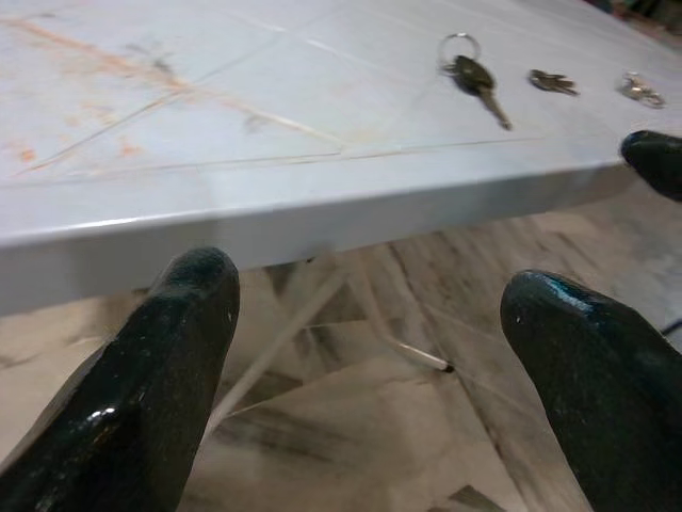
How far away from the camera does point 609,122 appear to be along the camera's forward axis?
1.226ft

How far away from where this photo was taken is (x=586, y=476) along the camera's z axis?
0.07 metres

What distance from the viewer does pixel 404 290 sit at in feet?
3.66

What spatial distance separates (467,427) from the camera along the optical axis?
3.039 ft

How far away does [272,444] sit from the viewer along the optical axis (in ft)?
2.74

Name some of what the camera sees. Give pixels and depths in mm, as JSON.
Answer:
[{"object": "key", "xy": [470, 75], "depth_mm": 330}]

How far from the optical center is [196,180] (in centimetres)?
20.8

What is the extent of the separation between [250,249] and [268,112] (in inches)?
3.66

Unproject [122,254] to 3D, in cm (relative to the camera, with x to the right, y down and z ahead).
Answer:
(-9.6, -0.1, 18.4)

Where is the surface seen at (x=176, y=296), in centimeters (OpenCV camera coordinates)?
(-3.0, 0.7, 7.5)

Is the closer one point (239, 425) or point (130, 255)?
point (130, 255)

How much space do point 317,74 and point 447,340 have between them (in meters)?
0.86

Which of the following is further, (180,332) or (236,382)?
(236,382)

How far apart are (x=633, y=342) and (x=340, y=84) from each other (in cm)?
27.2

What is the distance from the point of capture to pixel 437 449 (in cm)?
88.5

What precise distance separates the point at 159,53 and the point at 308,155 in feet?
0.40

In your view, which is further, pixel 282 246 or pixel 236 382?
pixel 236 382

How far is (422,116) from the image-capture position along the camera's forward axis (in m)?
0.30
